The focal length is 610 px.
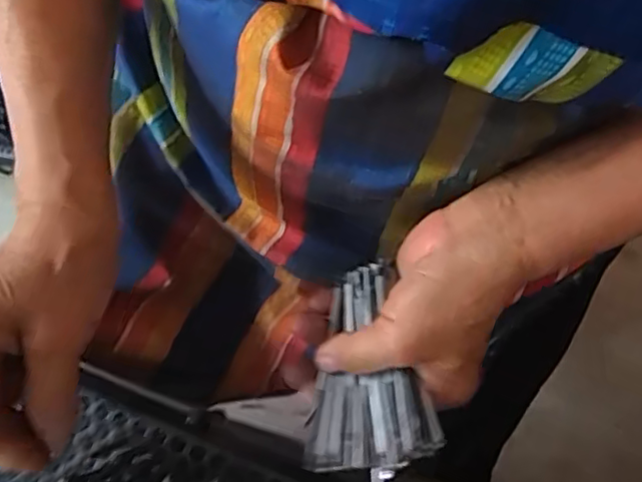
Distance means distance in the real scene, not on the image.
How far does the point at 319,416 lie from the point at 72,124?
19.2 cm

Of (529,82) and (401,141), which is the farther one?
(401,141)

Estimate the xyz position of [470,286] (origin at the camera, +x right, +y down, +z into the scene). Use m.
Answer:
(0.070, 0.020, 0.275)

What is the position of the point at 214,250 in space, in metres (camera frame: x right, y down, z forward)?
(-0.080, 0.006, 0.479)

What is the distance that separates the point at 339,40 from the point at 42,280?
0.553ft

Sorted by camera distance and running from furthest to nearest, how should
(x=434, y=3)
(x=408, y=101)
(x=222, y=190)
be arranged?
(x=222, y=190)
(x=408, y=101)
(x=434, y=3)

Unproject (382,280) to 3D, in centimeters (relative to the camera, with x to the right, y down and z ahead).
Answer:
(3.4, 2.1, 33.1)

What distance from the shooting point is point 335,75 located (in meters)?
0.264

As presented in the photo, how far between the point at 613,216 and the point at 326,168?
0.143m

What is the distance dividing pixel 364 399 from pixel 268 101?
0.158m

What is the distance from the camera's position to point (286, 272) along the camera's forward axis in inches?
16.73

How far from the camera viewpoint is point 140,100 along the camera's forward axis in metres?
0.420

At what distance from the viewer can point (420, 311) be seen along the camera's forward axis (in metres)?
0.281

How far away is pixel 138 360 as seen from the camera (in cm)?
47.3

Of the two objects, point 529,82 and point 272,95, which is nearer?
point 529,82

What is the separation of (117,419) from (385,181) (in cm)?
20.4

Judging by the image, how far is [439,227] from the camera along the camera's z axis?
0.990 feet

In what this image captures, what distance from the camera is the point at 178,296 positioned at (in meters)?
0.490

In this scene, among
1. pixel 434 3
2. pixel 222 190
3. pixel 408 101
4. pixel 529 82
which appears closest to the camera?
pixel 434 3

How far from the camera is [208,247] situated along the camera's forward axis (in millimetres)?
476

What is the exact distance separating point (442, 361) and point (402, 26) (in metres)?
0.172

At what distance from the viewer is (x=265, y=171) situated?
13.55 inches

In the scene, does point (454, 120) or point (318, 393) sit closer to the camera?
point (454, 120)
